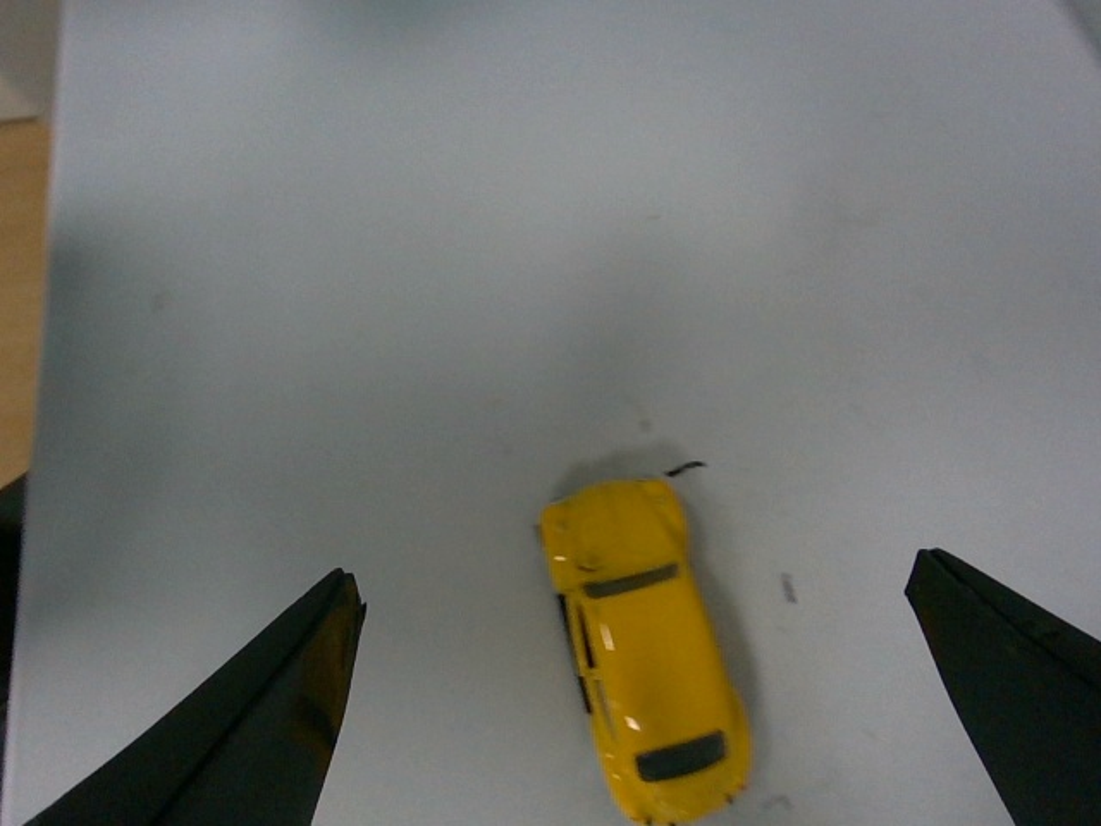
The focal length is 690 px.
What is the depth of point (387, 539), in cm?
23.6
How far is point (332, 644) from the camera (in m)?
0.090
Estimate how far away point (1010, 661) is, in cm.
8.1
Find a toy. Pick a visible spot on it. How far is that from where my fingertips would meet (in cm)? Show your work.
Where the fingertips would meet: pixel (604, 575), depth ≈ 10.0 cm
Toy: pixel (640, 646), depth ≈ 19.2 cm
Ahead = object depth − fingertip depth = 19.2 − 10.0 = 9.2 cm
Right of the fingertips ≈ 1.7 cm
Down from the fingertips ≈ 4.1 cm
Straight-line distance = √(ahead² + right² + down²) = √(9.2² + 1.7² + 4.1²) = 10.2 cm
